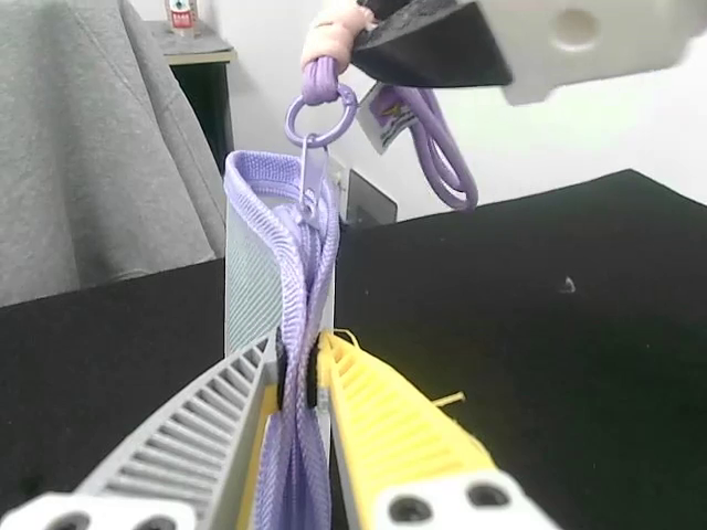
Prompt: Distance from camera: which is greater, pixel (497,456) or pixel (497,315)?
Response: Pixel (497,315)

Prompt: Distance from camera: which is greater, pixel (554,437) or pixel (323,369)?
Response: Pixel (554,437)

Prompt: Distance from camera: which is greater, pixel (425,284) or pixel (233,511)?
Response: Pixel (425,284)

